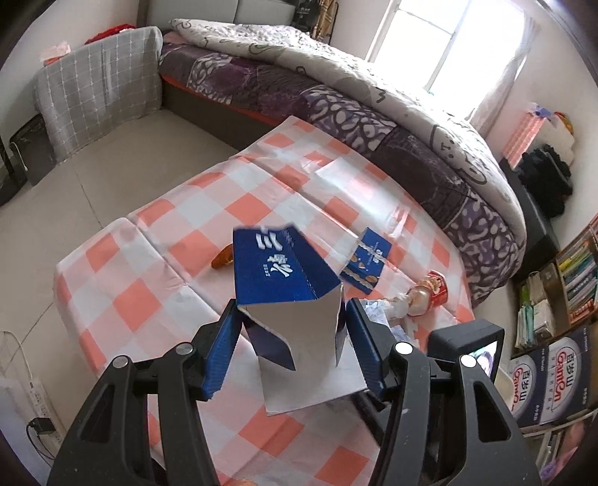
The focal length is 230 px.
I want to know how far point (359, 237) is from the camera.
Roughly 39.8 centimeters from the viewpoint.
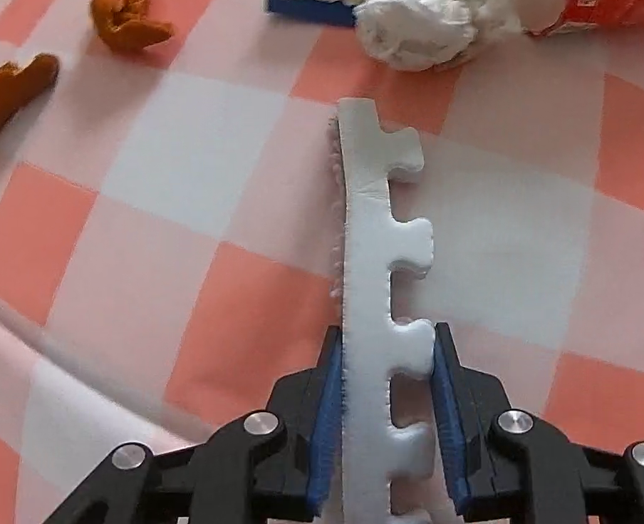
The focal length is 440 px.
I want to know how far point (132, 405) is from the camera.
Roughly 13.5 centimeters from the viewpoint.
